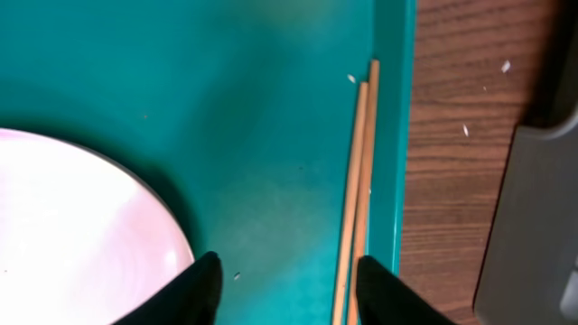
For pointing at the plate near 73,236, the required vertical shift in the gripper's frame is down.
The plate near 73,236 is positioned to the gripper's left.
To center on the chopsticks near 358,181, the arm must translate right.
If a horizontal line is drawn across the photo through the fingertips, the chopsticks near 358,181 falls above it.
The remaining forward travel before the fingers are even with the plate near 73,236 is 0.070 m.
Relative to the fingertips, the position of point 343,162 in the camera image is higher.
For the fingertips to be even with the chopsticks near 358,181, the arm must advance 0.089 m.
